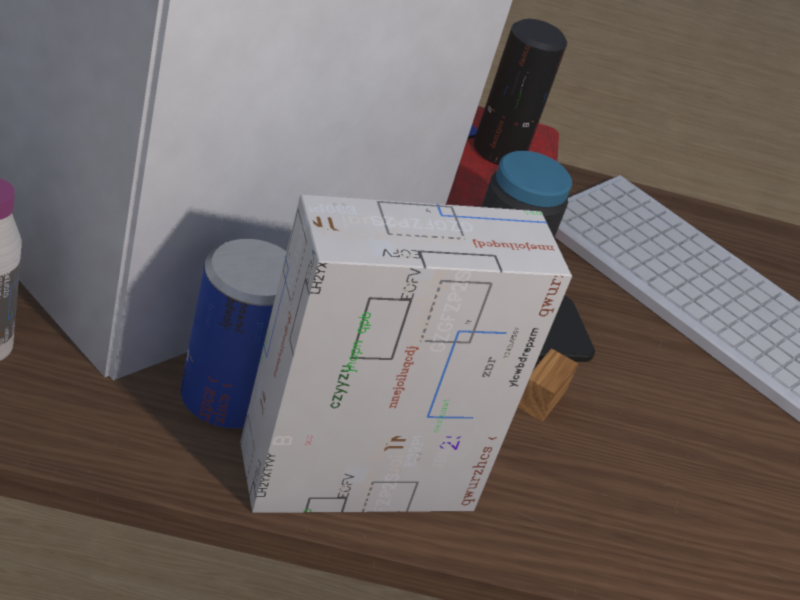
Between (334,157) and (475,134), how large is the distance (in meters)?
0.379

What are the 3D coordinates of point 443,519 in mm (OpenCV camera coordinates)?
(30, 149, 901)

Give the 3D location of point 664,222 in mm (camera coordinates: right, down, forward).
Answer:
(245, -72, 1229)

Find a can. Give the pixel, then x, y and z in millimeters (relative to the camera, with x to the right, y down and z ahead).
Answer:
(520, 89), at (110, -192, 1212)

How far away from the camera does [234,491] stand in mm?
875

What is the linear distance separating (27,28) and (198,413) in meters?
0.279

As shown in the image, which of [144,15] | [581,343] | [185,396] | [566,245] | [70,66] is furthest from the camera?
[566,245]

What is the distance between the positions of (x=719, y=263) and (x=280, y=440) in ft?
1.773

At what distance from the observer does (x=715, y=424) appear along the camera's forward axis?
3.443 ft

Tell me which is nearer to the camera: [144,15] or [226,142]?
[144,15]

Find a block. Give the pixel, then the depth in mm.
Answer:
(547, 384), 989 mm

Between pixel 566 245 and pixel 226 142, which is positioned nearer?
pixel 226 142

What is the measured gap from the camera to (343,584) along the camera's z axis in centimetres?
193.9

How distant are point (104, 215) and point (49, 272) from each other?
0.105 m

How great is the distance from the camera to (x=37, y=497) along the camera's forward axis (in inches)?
33.78

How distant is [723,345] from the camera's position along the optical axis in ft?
3.637

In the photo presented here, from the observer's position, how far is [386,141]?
3.188 feet

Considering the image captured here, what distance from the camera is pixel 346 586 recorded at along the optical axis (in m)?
1.937

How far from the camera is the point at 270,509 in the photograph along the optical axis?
86.5 centimetres
